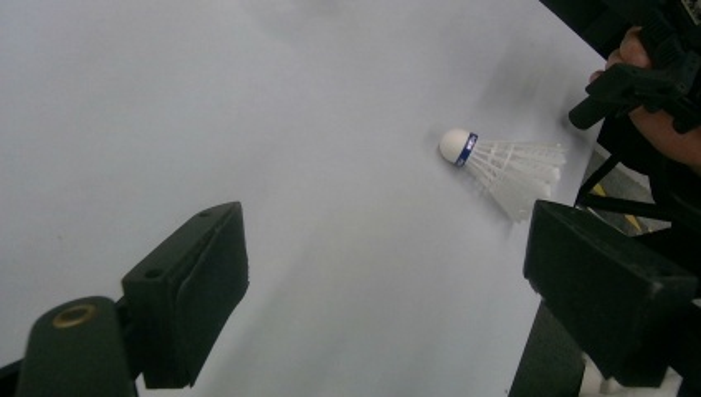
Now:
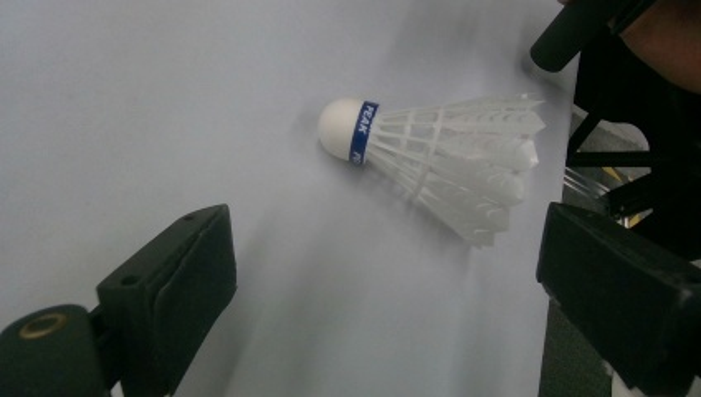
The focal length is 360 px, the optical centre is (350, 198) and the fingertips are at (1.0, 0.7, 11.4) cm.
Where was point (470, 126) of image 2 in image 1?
[527, 156]
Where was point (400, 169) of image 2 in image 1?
[484, 172]
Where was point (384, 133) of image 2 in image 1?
[479, 151]
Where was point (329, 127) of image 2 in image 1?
[447, 143]
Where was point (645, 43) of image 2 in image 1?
[643, 123]
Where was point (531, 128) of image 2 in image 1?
[559, 161]
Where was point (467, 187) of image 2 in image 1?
[519, 187]
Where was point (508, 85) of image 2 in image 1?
[550, 133]
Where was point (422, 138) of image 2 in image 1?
[500, 157]
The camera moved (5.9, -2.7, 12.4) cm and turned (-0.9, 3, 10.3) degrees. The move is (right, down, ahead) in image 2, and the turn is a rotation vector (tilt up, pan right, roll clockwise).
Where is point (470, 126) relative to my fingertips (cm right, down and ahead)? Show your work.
Match in image 1: (527, 156)
Lens distortion: small, but the parallax is too slight for a reliable depth
Estimated depth: about 12.8 cm
Right of the camera = (x - centre x) * depth / focal length = (470 - 350) * 12.8 / 360 = 4.3 cm
Down from the camera = (y - centre y) * depth / focal length = (126 - 198) * 12.8 / 360 = -2.6 cm
From the fingertips = (right, down, depth) - fingertips = (4.3, -2.6, 12.8) - (1.0, 0.7, 11.4) = (3.3, -3.3, 1.4) cm
Would closing now pinch that exact spot? no
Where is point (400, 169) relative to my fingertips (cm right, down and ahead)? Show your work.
Match in image 1: (484, 172)
Lens distortion: small
Corrected for the turn = (484, 172) rotated by (0.9, -3, -10.3) degrees = (456, 145)
Disparity in x = 456 - 400 = 56 px
Pixels from centre = 456 - 350 = 106 px
Depth = (focal length * move right - pixels from centre * move ahead) / disparity = (360 * 5.9 - 106 * 12.4) / 56 = (2124 - 1314.4) / 56 = 809.6 / 56 = 14.5 cm
Right of the camera = (x - centre x) * depth / focal length = (400 - 350) * 14.5 / 360 = 2.0 cm
Down from the camera = (y - centre y) * depth / focal length = (169 - 198) * 14.5 / 360 = -1.2 cm
From the fingertips = (right, down, depth) - fingertips = (2.0, -1.2, 14.5) - (1.0, 0.7, 11.4) = (1.0, -1.9, 3.1) cm
Would closing now pinch that exact spot? no
